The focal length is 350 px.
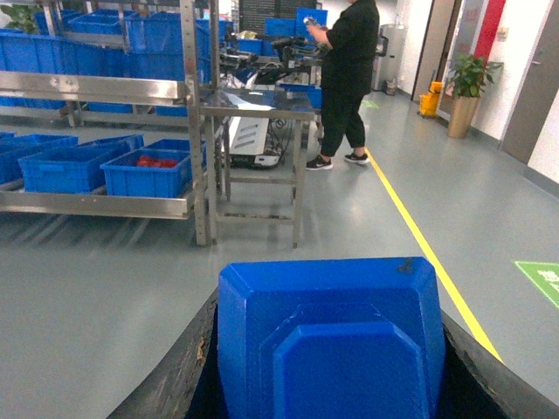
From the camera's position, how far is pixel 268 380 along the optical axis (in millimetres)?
63

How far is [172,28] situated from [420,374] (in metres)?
2.10

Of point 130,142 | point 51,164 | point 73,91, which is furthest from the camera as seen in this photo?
point 130,142

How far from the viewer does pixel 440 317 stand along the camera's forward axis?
0.08 m

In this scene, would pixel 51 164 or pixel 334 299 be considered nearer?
pixel 334 299

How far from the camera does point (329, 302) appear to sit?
67mm

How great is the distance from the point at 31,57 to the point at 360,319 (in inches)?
74.47

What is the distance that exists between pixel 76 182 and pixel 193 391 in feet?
6.33

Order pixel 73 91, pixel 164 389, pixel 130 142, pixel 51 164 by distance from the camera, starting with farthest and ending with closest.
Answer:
1. pixel 130 142
2. pixel 51 164
3. pixel 73 91
4. pixel 164 389

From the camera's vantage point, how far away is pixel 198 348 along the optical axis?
7.0cm

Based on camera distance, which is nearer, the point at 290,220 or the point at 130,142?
the point at 290,220

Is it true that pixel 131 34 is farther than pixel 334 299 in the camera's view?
Yes

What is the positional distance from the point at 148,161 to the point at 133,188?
0.41 meters

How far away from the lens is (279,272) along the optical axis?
0.234 feet

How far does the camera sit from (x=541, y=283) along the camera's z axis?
6.177 feet

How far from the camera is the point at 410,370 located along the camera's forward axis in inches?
2.51

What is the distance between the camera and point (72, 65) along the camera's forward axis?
5.080 feet

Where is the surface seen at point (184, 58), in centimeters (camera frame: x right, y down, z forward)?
(-44.5, -68.8, 151.4)

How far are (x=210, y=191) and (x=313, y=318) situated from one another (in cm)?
185.8

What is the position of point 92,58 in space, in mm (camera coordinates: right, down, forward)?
(-945, -773, 1695)

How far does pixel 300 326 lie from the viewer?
0.214ft

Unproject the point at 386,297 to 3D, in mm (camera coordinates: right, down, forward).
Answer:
(19, 15, 68)

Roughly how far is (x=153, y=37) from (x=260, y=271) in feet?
6.89
